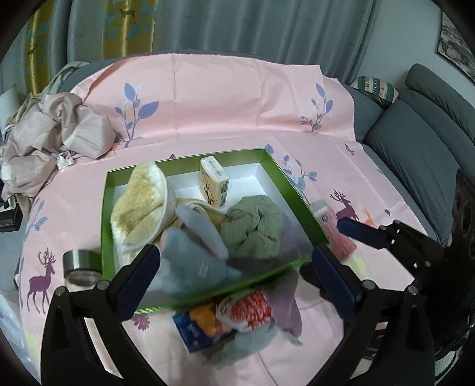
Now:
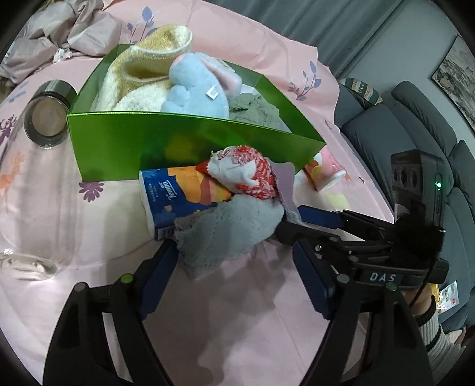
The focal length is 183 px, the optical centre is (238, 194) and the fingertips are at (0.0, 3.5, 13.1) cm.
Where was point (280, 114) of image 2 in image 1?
[288, 200]
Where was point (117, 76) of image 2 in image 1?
[121, 231]
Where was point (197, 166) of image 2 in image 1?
[210, 308]
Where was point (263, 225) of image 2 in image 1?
[260, 345]
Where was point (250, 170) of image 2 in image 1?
[242, 325]
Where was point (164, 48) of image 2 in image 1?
[149, 194]
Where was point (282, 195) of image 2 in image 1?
[277, 320]
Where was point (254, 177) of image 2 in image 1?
[247, 326]
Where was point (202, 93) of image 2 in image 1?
[194, 274]
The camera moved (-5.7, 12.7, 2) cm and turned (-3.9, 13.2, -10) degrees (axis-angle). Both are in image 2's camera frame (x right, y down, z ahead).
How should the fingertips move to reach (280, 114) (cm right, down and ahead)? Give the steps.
Match in image 1: (288, 200)
Lens distortion: too large to triangulate
Depth: about 26.9 cm
Right of the camera: about 6.9 cm
Down from the camera: about -12.8 cm
From the fingertips = (right, down, depth) - fingertips = (6.9, -12.8, 26.9) - (0.0, 3.5, 13.1) = (6.9, -16.3, 13.8) cm
Is that point where the fingertips would close? no
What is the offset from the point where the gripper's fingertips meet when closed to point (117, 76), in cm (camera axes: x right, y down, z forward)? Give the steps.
Match in image 1: (121, 231)
Lens distortion: too large to triangulate
Depth: about 13.0 cm
Right of the camera: about -12.7 cm
Down from the camera: about -12.5 cm
From the fingertips = (right, down, depth) - fingertips = (-12.7, -12.5, 13.0) - (0.0, 3.5, 13.1) = (-12.7, -16.0, -0.1) cm
Is that point where the fingertips would close? no
